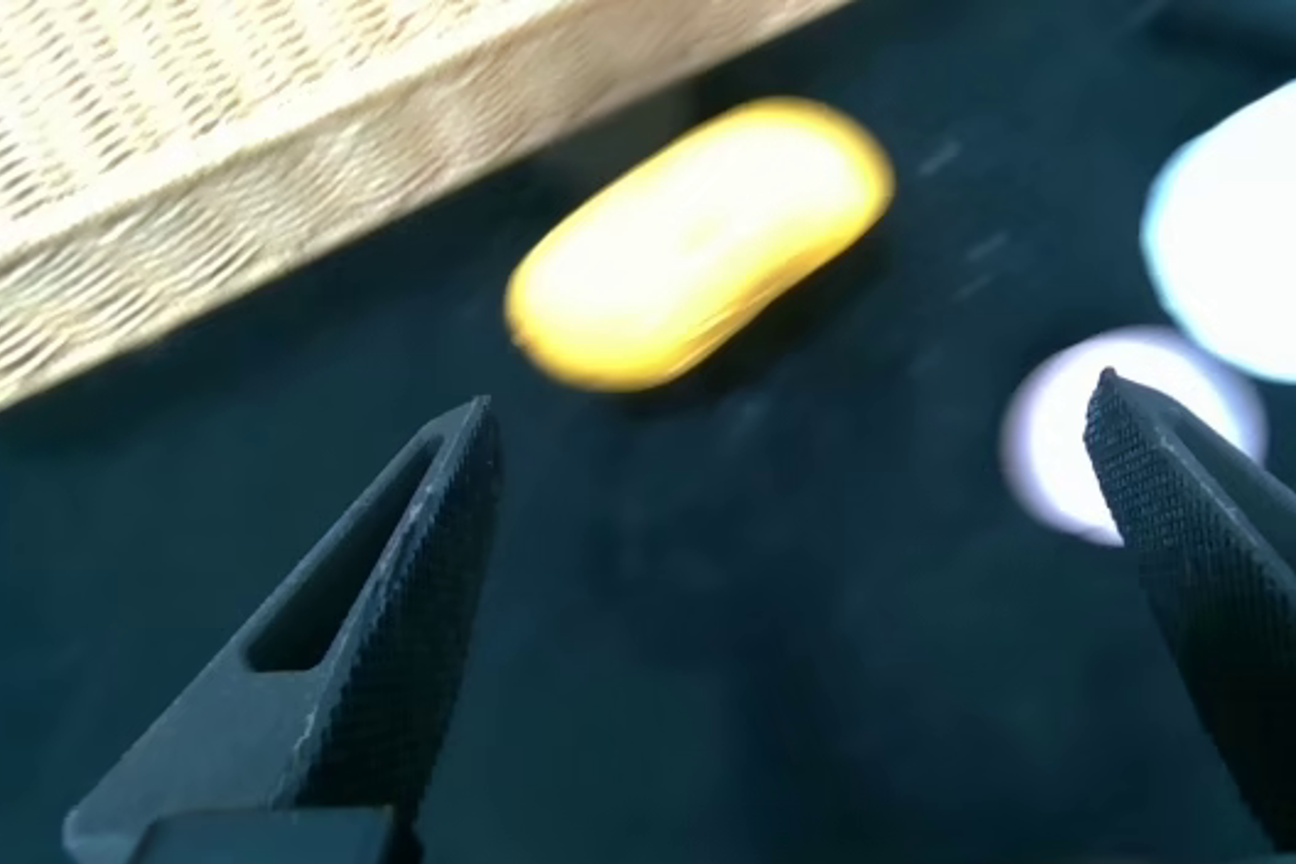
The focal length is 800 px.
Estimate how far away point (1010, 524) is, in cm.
27.2
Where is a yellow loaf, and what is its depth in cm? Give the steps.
Pixel: (666, 261)
Edge pixels: (639, 168), (753, 316)
Apparent span = √((753 − 639)² + (316 − 168)²) = 187 px
Physical span ≈ 5.5 cm
Depth = focal length × physical span ÷ apparent span = 800 × 5.5 ÷ 187 = 23.5 cm
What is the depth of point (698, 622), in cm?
25.8
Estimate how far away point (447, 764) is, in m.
0.244
